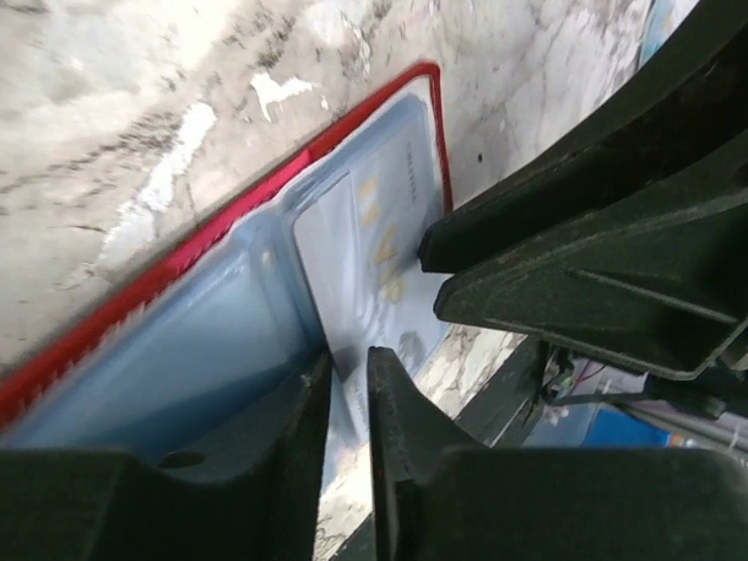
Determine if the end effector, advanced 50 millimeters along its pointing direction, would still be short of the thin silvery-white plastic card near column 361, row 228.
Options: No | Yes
No
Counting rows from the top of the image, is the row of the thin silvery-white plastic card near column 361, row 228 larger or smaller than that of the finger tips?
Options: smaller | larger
smaller
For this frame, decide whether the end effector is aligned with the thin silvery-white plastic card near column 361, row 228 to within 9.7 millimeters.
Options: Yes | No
No
